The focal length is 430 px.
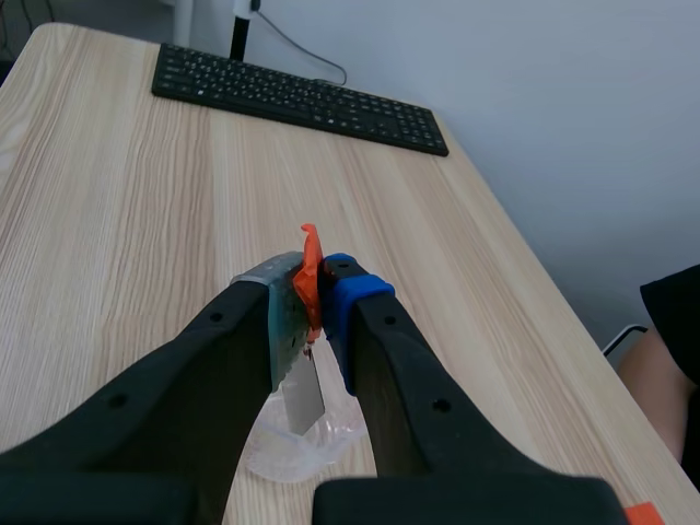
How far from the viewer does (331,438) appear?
0.29 meters

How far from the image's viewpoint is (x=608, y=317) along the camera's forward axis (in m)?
0.81

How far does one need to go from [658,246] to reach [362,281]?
0.79 meters

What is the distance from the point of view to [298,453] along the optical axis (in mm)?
260

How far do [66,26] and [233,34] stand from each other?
0.22 m

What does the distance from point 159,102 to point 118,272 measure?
10.46 inches

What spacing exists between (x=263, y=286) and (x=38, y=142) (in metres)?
0.41

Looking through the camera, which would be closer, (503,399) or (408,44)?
(503,399)

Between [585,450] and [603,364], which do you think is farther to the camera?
[603,364]

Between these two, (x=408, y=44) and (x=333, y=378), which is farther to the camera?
(x=408, y=44)

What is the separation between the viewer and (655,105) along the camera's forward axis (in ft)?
2.02

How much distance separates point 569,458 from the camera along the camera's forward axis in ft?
1.15

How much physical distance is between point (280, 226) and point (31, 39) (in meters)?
0.39

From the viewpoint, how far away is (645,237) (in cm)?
71.2

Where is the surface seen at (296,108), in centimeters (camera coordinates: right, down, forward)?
(-8.0, -20.4, 57.5)

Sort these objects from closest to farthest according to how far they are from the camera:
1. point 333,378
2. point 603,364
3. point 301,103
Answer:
1. point 333,378
2. point 603,364
3. point 301,103

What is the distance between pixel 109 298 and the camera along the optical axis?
0.31 m

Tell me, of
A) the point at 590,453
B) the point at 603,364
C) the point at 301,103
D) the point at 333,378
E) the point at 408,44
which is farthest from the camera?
the point at 408,44

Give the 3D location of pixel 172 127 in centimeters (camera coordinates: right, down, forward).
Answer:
(-20.5, -14.8, 47.5)

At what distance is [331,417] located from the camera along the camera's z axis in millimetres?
303

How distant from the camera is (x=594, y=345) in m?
0.46

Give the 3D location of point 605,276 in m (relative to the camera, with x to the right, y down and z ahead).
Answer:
(0.455, 0.029, 0.776)

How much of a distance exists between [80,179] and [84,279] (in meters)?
0.12
